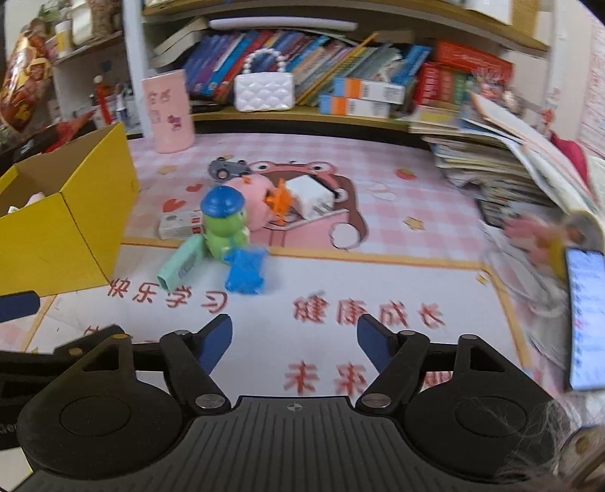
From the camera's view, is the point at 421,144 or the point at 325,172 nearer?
the point at 325,172

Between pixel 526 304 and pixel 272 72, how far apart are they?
0.592m

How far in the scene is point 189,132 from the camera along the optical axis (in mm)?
499

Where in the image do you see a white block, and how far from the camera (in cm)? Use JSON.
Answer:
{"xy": [312, 197], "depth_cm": 32.0}

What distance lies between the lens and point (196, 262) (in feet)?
0.895

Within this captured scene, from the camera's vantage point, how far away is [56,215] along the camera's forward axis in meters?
0.184

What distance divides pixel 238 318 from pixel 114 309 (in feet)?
0.419

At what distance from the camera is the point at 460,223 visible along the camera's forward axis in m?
0.331

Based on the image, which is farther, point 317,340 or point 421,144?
point 421,144

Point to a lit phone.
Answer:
(586, 318)

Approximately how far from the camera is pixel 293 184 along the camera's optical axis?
1.111 feet

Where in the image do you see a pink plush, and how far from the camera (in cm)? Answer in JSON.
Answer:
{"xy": [257, 208], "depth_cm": 29.4}

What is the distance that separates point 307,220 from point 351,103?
34.2cm

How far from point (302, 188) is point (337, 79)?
0.323m

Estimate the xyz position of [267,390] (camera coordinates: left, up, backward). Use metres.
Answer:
(0.018, -0.100, -0.186)

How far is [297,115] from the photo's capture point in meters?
0.539

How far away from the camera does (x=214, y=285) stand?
0.847 ft

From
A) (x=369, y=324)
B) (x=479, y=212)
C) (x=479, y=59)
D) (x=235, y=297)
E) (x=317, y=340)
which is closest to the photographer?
(x=369, y=324)

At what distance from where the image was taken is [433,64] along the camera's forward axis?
47.0 centimetres

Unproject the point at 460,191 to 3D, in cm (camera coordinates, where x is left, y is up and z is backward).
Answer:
(-27.4, 9.8, -39.5)
